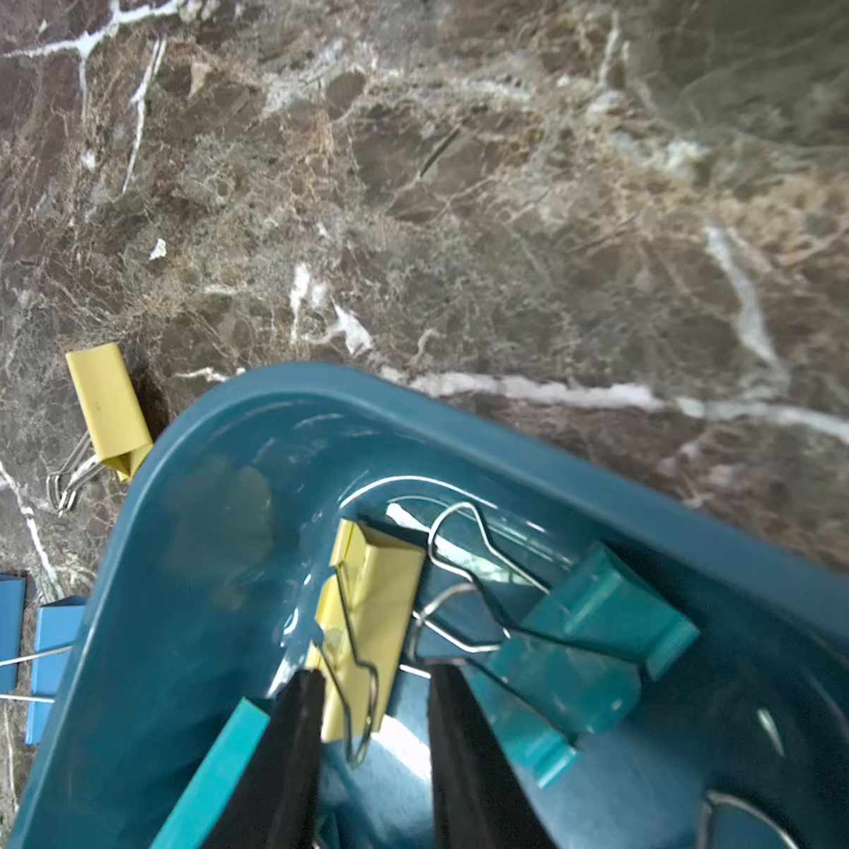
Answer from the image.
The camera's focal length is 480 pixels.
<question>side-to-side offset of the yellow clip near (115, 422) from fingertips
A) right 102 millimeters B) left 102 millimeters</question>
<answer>B</answer>
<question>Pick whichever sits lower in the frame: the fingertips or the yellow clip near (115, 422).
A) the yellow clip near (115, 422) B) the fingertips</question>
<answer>B</answer>
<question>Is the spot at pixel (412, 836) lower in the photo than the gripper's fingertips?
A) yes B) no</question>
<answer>A</answer>
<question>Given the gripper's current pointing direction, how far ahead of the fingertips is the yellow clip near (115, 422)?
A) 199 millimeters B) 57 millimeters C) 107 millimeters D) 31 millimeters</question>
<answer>C</answer>
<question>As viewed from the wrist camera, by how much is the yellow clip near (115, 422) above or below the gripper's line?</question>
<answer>Up 4 millimeters.</answer>
